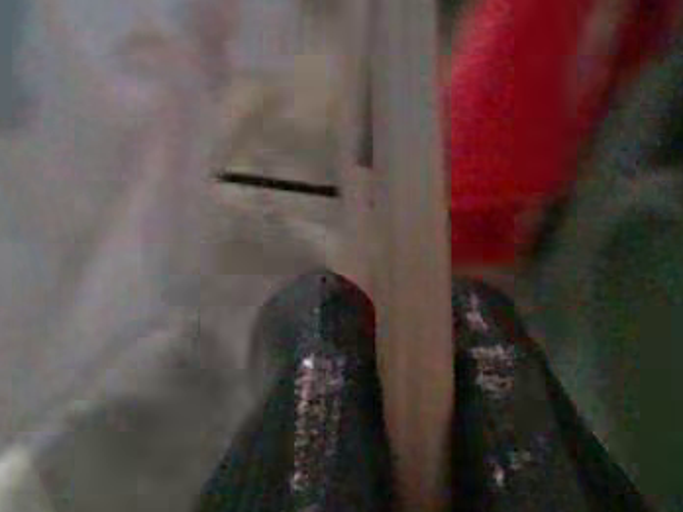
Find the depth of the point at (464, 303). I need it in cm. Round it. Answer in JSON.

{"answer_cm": 8}

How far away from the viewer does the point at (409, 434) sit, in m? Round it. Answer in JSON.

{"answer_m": 0.07}

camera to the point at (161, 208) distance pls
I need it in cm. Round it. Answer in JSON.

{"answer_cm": 68}

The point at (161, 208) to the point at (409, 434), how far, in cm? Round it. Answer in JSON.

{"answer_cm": 63}

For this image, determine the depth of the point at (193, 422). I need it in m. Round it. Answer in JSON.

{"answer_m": 0.84}

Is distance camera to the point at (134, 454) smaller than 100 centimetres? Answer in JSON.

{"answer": true}

